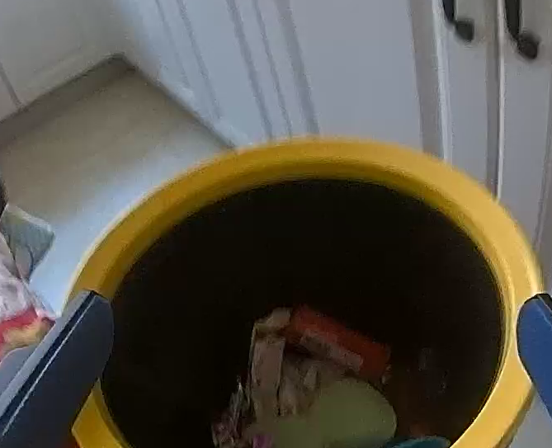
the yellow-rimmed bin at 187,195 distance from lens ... 355 mm.
